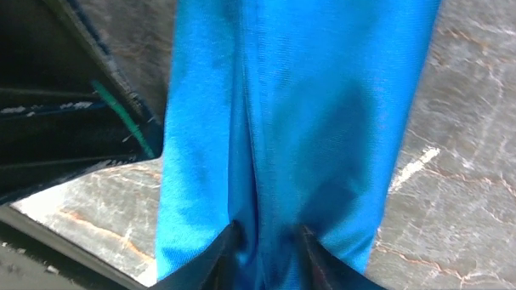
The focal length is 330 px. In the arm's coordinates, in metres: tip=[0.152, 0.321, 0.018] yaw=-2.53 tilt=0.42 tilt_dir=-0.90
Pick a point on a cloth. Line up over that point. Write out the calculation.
Cloth: pixel (295, 73)
Spot straight below the gripper: (266, 231)
Offset right in the picture ~ 0.010 m
Offset up in the picture ~ 0.067 m
Picture right, in the arm's axes = (cos(yaw), sin(yaw)) = (cos(-2.53), sin(-2.53)) = (-0.819, -0.574)
Picture up, in the arm's axes = (-sin(yaw), cos(yaw)) = (0.574, -0.819)
Move = offset right * picture right + offset up * picture up = 0.010 * (-0.819, -0.574) + 0.067 * (0.574, -0.819) = (0.030, -0.061) m
Goal = tip + move = (0.152, 0.321) + (0.030, -0.061) = (0.182, 0.260) m
Length of the move = sqrt(0.030**2 + (-0.061)**2) = 0.068 m
Lined up to begin with (within 0.02 m)? 0.068 >= 0.02, so no
